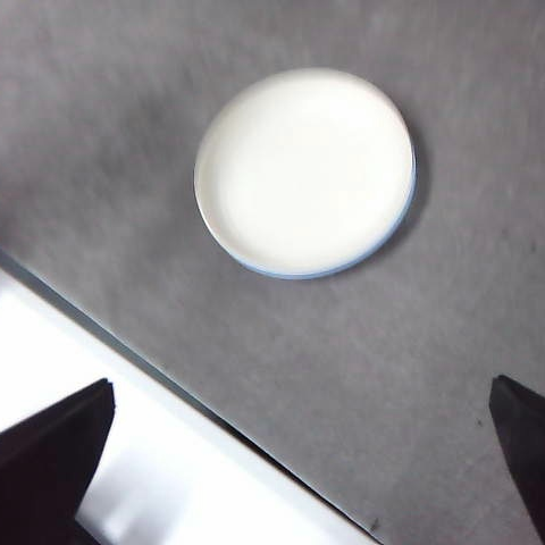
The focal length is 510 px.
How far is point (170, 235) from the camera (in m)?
0.515
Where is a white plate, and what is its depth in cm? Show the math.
Pixel: (304, 169)
Endpoints: (194, 173), (414, 173)
Size in pixels = 414 − 194 = 220 px
Physical size ≈ 21.2 cm
Depth = focal length × physical size ÷ size in pixels = 510 × 21.2 ÷ 220 = 49.1 cm
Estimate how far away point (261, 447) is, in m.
0.411
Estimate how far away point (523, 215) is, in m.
0.433
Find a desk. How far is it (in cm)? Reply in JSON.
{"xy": [519, 283], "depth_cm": 41.1}
